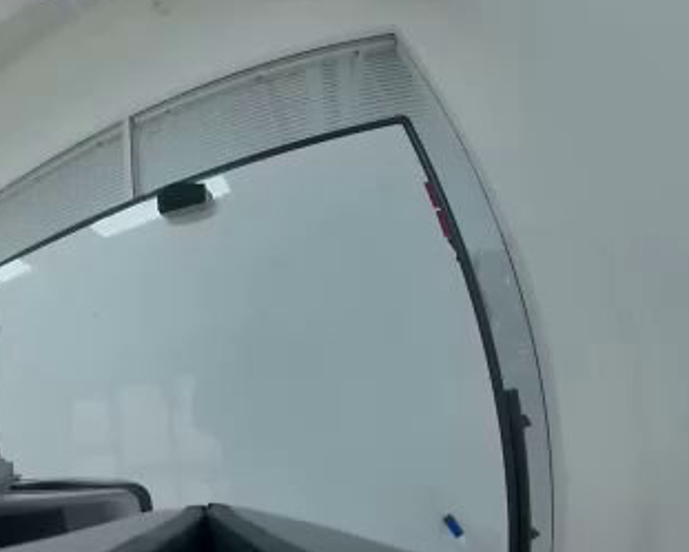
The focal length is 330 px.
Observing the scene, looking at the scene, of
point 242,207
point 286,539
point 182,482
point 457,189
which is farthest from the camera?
point 457,189

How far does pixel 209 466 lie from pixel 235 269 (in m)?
0.42

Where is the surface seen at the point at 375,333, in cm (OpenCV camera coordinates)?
(6.1, 10.7, 65.9)

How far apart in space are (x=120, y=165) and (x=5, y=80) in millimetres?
1833

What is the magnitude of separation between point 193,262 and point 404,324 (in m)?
0.47

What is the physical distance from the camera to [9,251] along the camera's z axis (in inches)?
44.34

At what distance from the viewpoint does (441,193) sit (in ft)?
2.47

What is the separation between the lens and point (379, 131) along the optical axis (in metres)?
0.81

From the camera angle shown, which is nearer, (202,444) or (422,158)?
(202,444)

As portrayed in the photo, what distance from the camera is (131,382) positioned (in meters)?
0.62

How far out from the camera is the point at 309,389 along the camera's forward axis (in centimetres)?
62.3

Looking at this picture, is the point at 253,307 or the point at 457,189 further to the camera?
the point at 457,189

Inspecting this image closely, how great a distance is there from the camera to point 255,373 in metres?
0.63

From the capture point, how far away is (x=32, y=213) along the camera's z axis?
3.889 ft

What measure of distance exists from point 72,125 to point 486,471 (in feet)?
7.01

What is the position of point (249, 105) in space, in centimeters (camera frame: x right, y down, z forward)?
(-33.6, -70.4, 130.4)

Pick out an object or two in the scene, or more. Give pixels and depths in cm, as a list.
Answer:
- whiteboard (244, 331): 65.7 cm

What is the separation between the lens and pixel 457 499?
56.1cm
